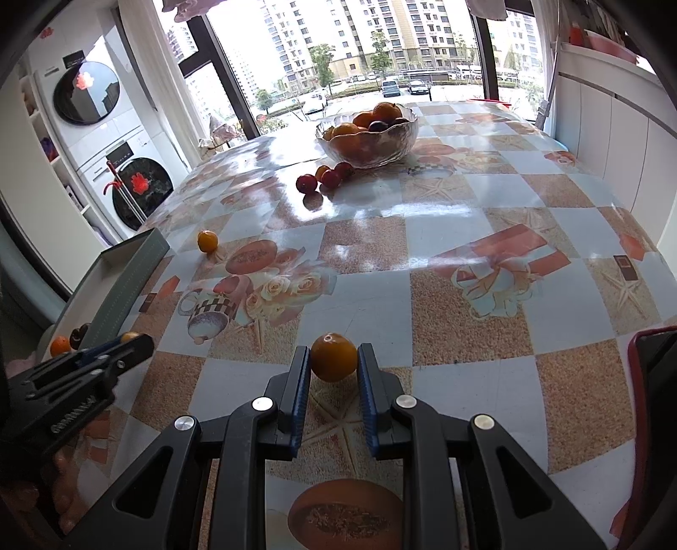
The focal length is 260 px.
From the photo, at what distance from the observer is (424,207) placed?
7.76 inches

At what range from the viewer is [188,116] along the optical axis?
1.300 meters

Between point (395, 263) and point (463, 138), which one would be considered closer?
point (395, 263)

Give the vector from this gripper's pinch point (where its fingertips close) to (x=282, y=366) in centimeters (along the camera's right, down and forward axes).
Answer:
(-2.9, 0.7, 1.2)

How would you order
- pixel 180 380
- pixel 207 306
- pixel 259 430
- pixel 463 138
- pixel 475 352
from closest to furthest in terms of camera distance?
pixel 259 430 → pixel 475 352 → pixel 180 380 → pixel 207 306 → pixel 463 138

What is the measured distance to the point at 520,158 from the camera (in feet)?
0.708

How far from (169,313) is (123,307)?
0.287ft

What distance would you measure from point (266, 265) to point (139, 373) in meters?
0.147

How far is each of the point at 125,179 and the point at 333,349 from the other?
1664 mm

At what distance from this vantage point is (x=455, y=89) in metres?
2.084

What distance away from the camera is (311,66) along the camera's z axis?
231.4 cm

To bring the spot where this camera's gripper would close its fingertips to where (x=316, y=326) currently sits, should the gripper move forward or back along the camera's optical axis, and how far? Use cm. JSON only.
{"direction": "forward", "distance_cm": 2.3}

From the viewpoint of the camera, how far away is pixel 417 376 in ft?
0.380

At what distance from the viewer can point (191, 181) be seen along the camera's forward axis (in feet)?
1.680

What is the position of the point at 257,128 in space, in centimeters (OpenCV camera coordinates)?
(-56.6, -122.6, 165.1)

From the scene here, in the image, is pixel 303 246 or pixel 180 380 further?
pixel 303 246

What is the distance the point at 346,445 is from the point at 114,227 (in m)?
1.596

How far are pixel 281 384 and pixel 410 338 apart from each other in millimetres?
73

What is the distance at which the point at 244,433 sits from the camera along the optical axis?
61 mm

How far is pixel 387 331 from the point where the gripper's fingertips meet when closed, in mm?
33

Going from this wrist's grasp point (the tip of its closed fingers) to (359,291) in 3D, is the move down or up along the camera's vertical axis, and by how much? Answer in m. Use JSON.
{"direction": "up", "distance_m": 0.035}

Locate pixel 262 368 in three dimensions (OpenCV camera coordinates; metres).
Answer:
(-0.040, 0.046, 0.143)

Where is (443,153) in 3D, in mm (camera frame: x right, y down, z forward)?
(131, -160, 257)

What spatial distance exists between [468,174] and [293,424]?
259 mm

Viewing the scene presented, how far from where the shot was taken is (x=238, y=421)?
0.066 m

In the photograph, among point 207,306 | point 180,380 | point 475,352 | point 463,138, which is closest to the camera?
point 475,352

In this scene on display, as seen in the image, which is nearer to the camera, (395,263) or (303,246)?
(395,263)
